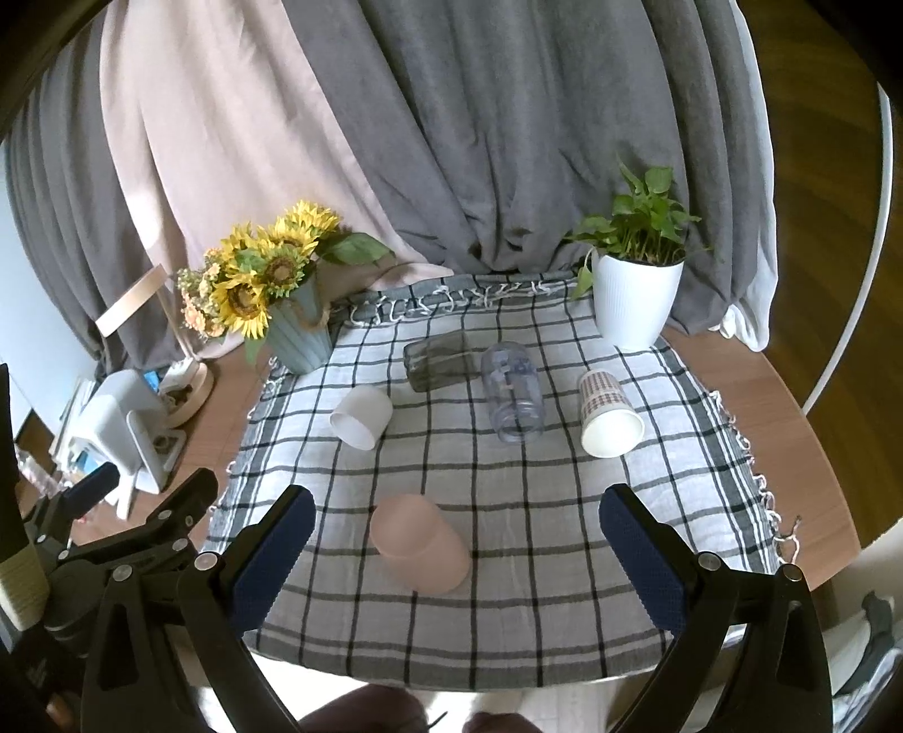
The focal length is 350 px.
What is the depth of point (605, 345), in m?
0.509
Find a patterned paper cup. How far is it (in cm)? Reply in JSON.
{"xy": [608, 415], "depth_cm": 34.0}
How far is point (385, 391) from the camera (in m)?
0.516
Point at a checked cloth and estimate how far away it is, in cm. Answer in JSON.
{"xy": [508, 497], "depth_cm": 36.4}
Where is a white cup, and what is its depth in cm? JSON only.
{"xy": [362, 416], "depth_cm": 40.5}
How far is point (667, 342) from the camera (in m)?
0.486
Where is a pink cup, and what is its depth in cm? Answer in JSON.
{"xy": [421, 544], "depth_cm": 23.7}
